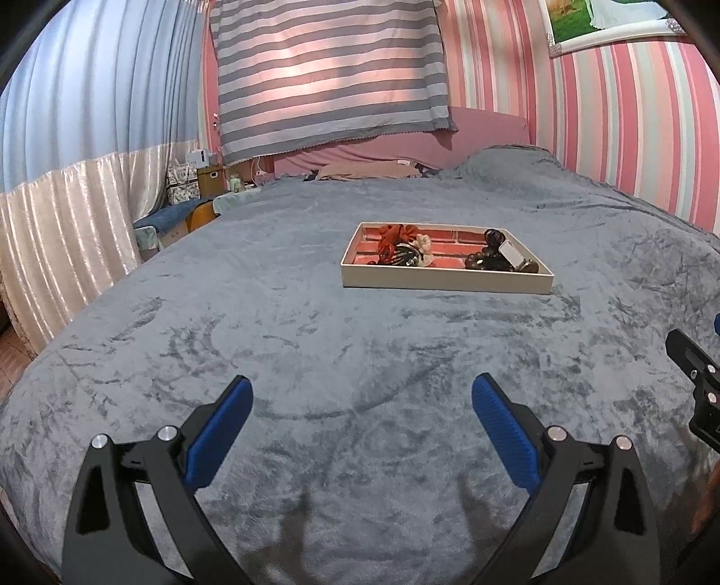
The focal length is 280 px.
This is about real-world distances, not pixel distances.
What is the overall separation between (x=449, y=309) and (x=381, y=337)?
103mm

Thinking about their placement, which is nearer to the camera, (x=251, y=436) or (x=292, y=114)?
(x=251, y=436)

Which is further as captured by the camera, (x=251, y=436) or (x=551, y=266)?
(x=551, y=266)

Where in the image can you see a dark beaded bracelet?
(484, 261)

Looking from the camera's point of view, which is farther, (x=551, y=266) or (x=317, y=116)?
(x=317, y=116)

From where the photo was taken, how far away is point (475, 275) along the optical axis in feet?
1.198

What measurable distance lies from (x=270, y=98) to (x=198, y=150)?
744mm

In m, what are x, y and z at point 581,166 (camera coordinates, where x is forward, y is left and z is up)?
(1.148, -1.346, 0.786)

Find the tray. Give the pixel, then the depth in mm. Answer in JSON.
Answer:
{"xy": [445, 283], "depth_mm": 378}

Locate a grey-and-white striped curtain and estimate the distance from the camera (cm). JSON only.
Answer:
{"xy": [333, 67], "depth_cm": 147.3}

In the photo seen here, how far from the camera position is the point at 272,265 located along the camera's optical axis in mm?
497

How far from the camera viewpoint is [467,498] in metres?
0.137

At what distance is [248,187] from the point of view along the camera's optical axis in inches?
76.75

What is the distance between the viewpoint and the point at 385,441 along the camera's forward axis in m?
0.188

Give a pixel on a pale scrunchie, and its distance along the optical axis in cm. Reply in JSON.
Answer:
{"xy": [423, 245], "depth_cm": 45.5}

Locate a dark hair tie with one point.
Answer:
(493,234)

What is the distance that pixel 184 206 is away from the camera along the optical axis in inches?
63.38

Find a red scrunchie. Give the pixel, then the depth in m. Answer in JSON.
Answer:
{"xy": [391, 234], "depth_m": 0.492}

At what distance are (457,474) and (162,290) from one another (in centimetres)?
53.4

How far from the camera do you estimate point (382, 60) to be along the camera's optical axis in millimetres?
1426

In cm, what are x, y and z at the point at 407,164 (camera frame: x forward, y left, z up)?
(175.2, -32.3, 90.8)

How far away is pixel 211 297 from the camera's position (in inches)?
15.70

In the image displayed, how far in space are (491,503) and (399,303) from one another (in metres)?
0.264
